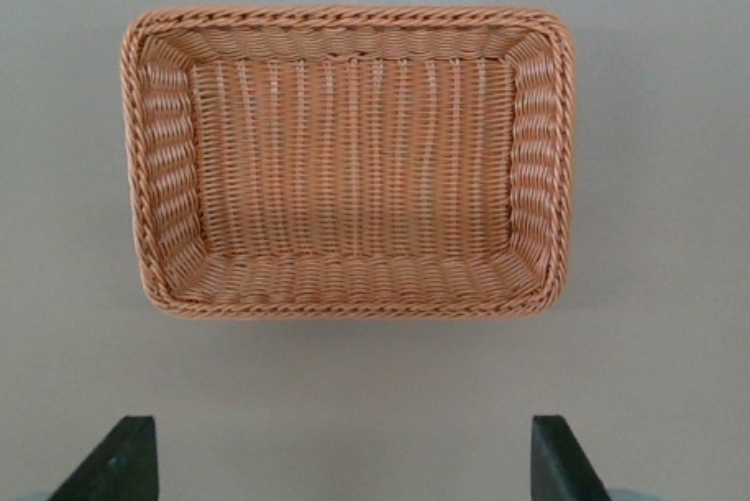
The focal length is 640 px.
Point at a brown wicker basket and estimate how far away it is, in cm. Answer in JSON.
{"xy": [338, 161], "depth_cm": 54.6}
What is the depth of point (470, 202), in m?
0.554
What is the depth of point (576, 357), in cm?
58.3
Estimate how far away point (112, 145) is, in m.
0.543
